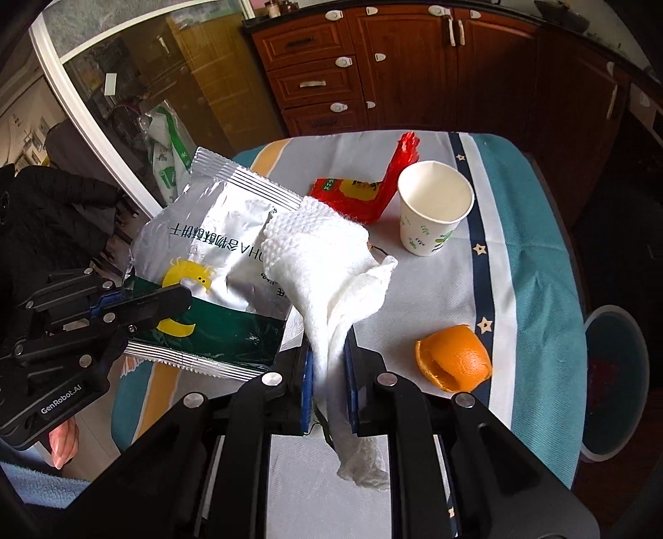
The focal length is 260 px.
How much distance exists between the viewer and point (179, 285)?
0.123m

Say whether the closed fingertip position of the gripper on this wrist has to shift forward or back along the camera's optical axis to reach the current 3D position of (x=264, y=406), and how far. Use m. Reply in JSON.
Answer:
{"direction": "back", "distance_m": 0.062}

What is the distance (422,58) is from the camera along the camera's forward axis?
2.305ft

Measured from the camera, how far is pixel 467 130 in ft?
3.013

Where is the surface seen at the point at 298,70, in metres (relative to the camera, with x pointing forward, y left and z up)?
(0.882, 0.130, 0.865)

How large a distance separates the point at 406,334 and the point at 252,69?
1.269 metres

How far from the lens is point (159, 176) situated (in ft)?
2.989

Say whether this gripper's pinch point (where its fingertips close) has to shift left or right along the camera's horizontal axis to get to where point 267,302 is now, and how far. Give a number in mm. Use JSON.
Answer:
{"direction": "left", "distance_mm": 36}

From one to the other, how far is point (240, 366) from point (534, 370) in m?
0.253

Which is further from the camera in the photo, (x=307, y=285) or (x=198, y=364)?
(x=198, y=364)

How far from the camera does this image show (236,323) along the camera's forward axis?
14.4cm

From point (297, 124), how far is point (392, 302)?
1196 mm

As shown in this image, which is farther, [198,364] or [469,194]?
[469,194]

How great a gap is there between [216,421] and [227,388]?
0.202 metres

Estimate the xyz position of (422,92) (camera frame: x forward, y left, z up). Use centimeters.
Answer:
(84.0, -39.2, 73.1)

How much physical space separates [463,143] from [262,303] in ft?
1.352

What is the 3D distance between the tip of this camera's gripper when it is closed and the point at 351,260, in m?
0.042

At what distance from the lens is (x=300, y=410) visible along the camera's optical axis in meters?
0.070

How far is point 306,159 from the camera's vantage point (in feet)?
1.360

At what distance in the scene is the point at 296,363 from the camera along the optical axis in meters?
0.089

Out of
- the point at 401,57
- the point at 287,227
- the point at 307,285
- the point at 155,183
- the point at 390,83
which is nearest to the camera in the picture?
the point at 307,285

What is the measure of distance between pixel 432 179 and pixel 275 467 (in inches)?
12.37

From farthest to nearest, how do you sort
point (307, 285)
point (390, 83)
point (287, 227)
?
point (390, 83) > point (287, 227) > point (307, 285)

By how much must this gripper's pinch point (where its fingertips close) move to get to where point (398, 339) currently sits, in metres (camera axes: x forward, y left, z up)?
(0.096, -0.063, -0.030)

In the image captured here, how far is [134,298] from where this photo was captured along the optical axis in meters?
0.105

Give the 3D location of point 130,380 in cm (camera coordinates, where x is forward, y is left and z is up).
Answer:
(26.5, 28.8, -16.3)

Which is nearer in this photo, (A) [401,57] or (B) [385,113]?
(A) [401,57]
